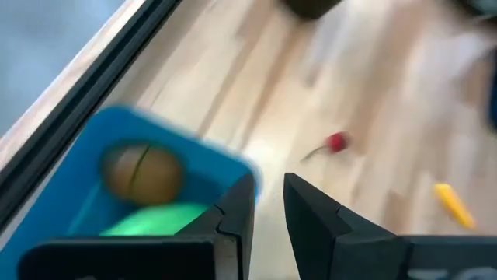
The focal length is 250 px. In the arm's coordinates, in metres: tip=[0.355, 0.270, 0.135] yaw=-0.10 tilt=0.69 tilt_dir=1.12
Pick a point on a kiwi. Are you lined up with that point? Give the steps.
Kiwi: pixel (144, 171)
Going straight down, the gripper lands at: (220, 203)
Offset right in the image ≈ -0.066 m
Offset up in the image ≈ 0.019 m
Image right, in the arm's axes = (cos(yaw), sin(yaw)) = (cos(-0.10), sin(-0.10)) = (0.995, -0.100)
Image up, in the arm's axes = (-sin(yaw), cos(yaw)) = (0.100, 0.995)
Move = offset right * image right + offset up * image up = -0.066 * (0.995, -0.100) + 0.019 * (0.100, 0.995) = (-0.064, 0.026) m
Target = tip + move = (0.355, 0.270) + (-0.064, 0.026) = (0.291, 0.296) m
Distance to move = sqrt((-0.064)^2 + 0.026^2) = 0.069 m
Lined up (within 0.02 m)? 0.069 >= 0.02, so no
